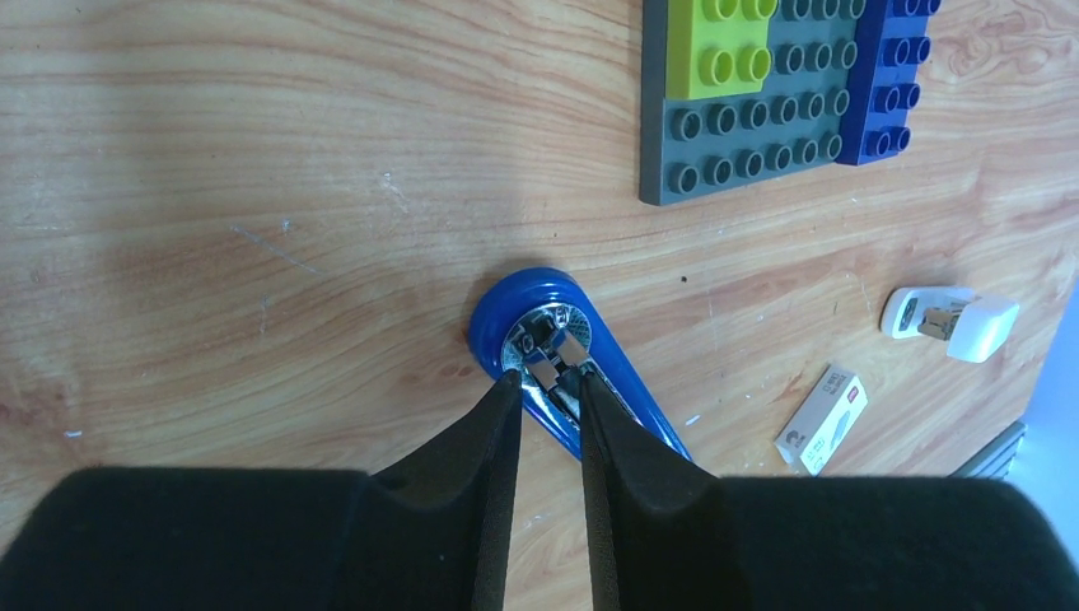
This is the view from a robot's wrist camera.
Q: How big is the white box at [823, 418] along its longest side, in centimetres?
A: about 6.0 cm
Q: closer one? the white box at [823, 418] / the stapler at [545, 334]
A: the stapler
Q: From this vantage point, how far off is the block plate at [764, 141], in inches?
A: about 7.5 in
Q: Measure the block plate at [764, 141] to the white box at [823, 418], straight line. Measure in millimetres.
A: about 160 mm
